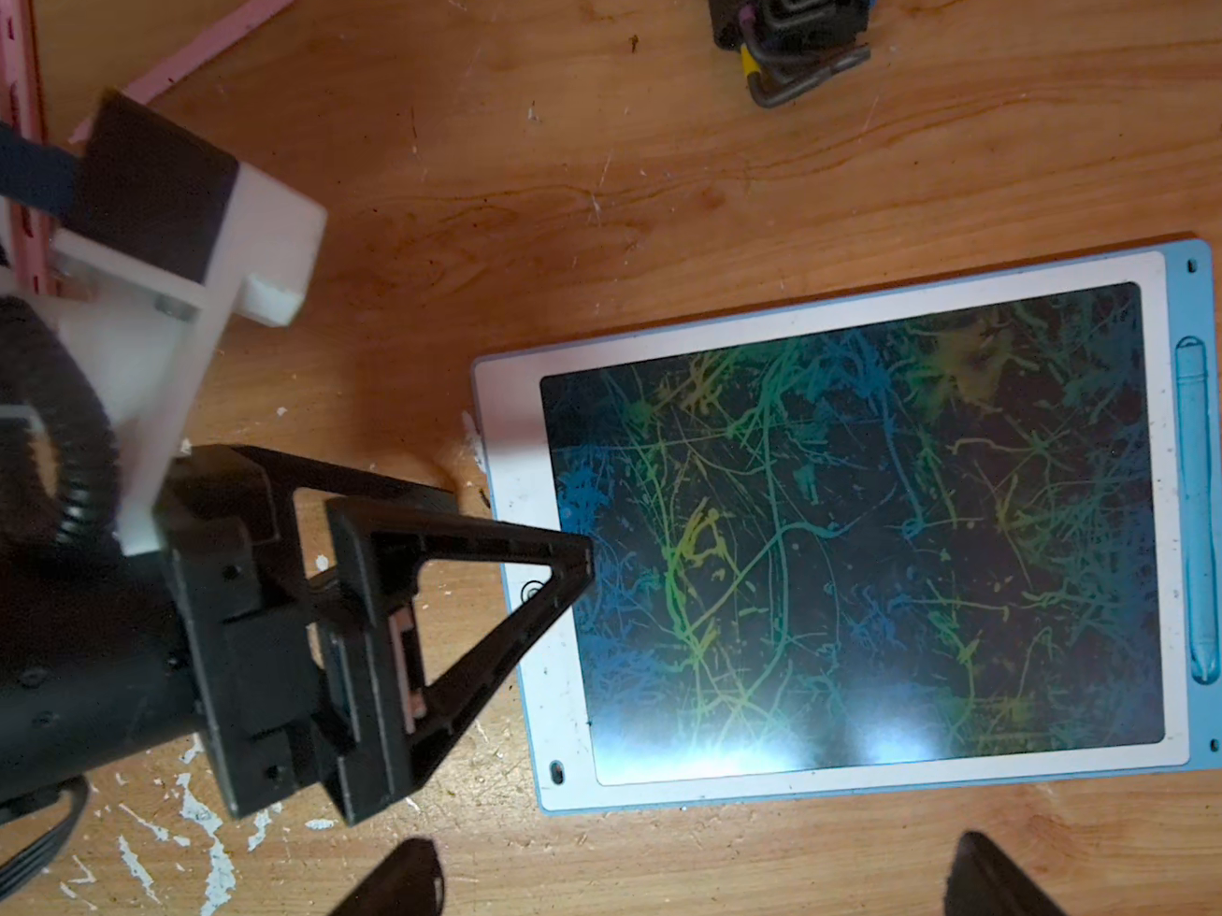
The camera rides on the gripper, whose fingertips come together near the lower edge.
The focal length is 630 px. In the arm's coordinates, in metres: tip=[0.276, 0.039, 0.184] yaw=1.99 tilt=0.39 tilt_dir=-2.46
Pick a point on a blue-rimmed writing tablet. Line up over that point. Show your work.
Blue-rimmed writing tablet: at (846, 531)
Spot straight below the gripper: (747, 611)
Gap right in the picture: about 0.040 m
Gap up in the picture: about 0.033 m
Picture right, in the arm's axes = (cos(yaw), sin(yaw)) = (cos(1.99), sin(1.99)) = (-0.407, 0.913)
Picture up, in the arm's axes = (-sin(yaw), cos(yaw)) = (-0.913, -0.407)
Move = gap right * picture right + gap up * picture up = 0.040 * (-0.407, 0.913) + 0.033 * (-0.913, -0.407) = (-0.046, 0.023) m
New position = tip + move = (0.276, 0.039) + (-0.046, 0.023) = (0.230, 0.062) m
Length of the move = sqrt((-0.046)^2 + 0.023^2) = 0.051 m
Already lined up (within 0.02 m)? 0.051 >= 0.02, so no
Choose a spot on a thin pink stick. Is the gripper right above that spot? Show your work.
Thin pink stick: at (207, 48)
Spot straight below the gripper: (747, 611)
Gap right in the picture: about -0.227 m
Gap up in the picture: about 0.216 m
Picture right, in the arm's axes = (cos(yaw), sin(yaw)) = (cos(1.99), sin(1.99)) = (-0.407, 0.913)
Picture up, in the arm's axes = (-sin(yaw), cos(yaw)) = (-0.913, -0.407)
Move = gap right * picture right + gap up * picture up = -0.227 * (-0.407, 0.913) + 0.216 * (-0.913, -0.407) = (-0.105, -0.295) m
New position = tip + move = (0.276, 0.039) + (-0.105, -0.295) = (0.171, -0.256) m
Length of the move = sqrt((-0.105)^2 + (-0.295)^2) = 0.313 m
Lined up (within 0.02 m)? 0.313 >= 0.02, so no
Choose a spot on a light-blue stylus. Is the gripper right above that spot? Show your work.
Light-blue stylus: at (1197, 511)
Spot straight below the gripper: (747, 611)
Gap right in the picture: about 0.171 m
Gap up in the picture: about 0.041 m
Picture right, in the arm's axes = (cos(yaw), sin(yaw)) = (cos(1.99), sin(1.99)) = (-0.407, 0.913)
Picture up, in the arm's axes = (-sin(yaw), cos(yaw)) = (-0.913, -0.407)
Move = gap right * picture right + gap up * picture up = 0.171 * (-0.407, 0.913) + 0.041 * (-0.913, -0.407) = (-0.107, 0.139) m
New position = tip + move = (0.276, 0.039) + (-0.107, 0.139) = (0.169, 0.178) m
Length of the move = sqrt((-0.107)^2 + 0.139^2) = 0.175 m
Lined up (within 0.02 m)? 0.175 >= 0.02, so no
